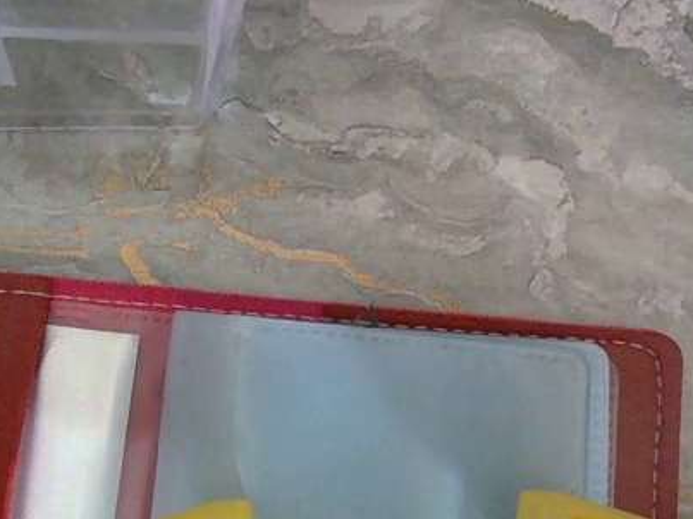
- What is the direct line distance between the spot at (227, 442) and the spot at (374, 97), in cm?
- 6.2 cm
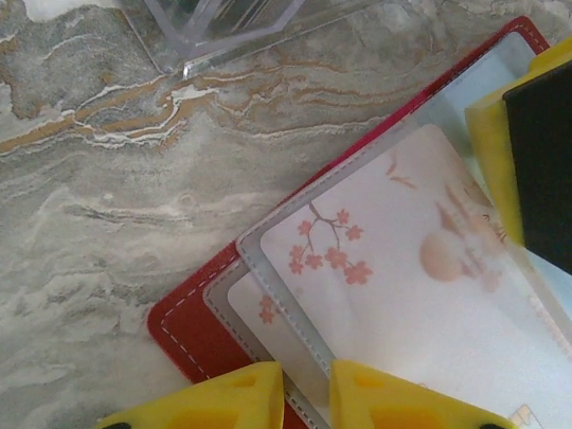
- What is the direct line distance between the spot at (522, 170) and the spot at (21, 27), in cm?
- 11.5 cm
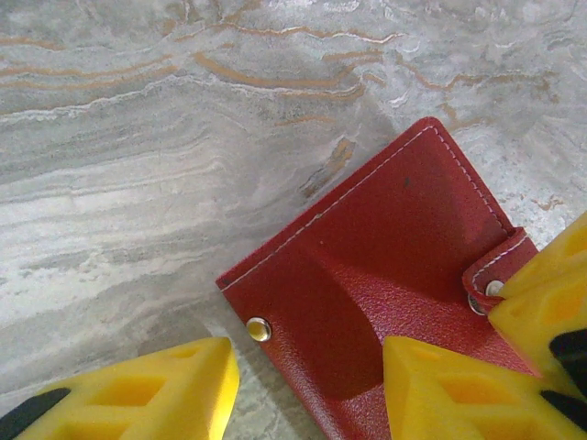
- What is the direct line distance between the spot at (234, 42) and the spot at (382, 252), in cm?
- 7.5 cm
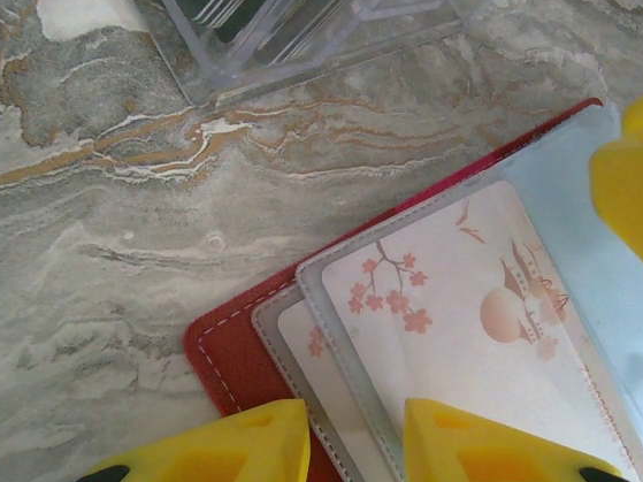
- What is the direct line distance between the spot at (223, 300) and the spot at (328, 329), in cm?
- 2.3 cm
